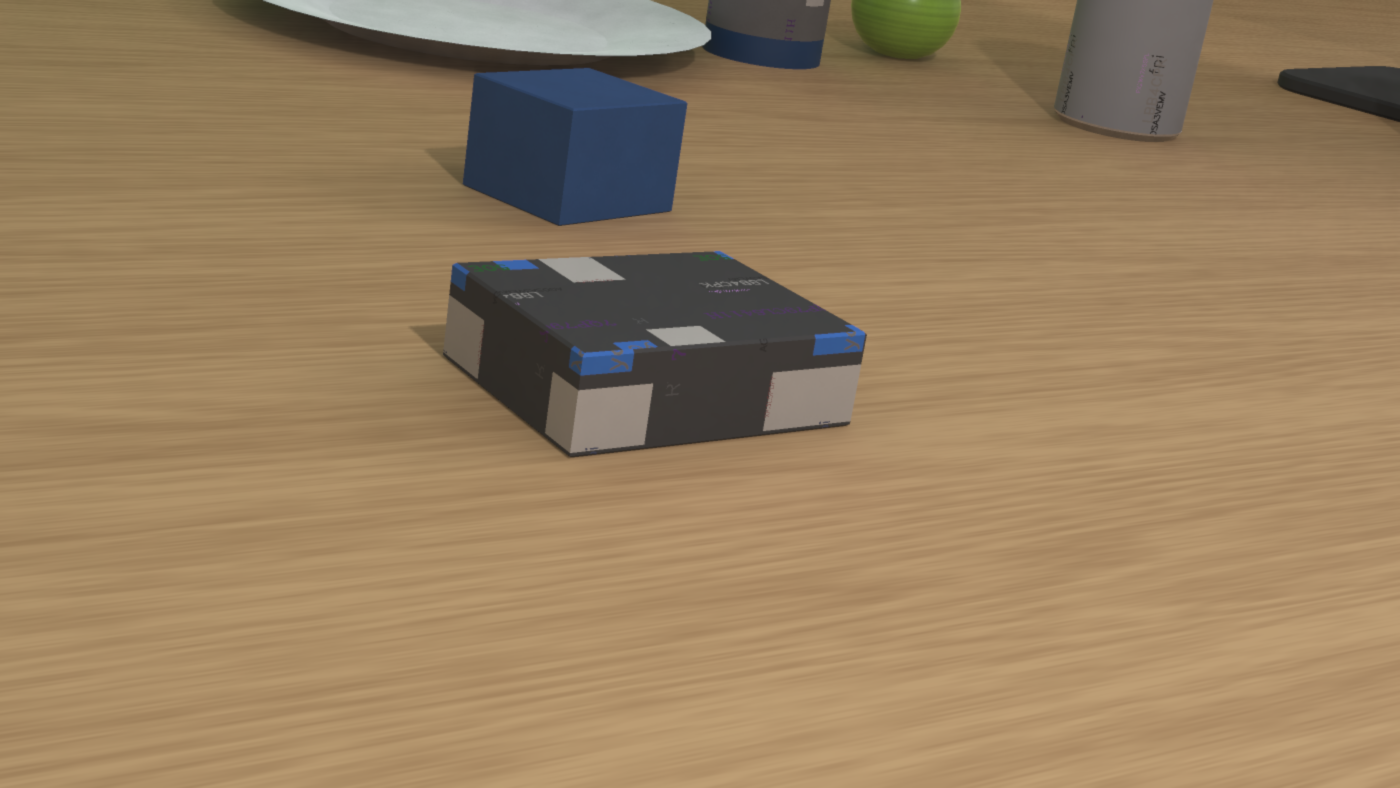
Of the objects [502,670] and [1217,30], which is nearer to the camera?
[502,670]

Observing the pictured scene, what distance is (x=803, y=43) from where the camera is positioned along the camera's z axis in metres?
0.967

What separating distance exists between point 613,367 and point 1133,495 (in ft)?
0.459

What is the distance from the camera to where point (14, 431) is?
40.6 cm

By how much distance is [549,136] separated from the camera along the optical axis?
2.030 ft

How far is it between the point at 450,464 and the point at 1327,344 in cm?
34.2

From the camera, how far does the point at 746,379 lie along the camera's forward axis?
45.9 cm

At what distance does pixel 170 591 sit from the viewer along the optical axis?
349 millimetres

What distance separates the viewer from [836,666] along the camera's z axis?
14.19 inches

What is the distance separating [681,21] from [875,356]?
46.8 centimetres

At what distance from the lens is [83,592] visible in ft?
1.129

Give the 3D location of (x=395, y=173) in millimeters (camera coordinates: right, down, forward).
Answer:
(-109, -79, 656)

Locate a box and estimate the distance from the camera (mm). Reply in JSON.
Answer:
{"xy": [650, 349], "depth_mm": 439}

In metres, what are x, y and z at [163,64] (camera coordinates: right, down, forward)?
(-0.223, -0.137, 0.763)

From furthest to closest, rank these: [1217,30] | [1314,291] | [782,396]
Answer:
[1217,30], [1314,291], [782,396]

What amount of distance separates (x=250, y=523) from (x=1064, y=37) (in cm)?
95.6

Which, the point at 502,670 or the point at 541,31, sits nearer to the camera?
the point at 502,670

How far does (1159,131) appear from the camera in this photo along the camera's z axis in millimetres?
921
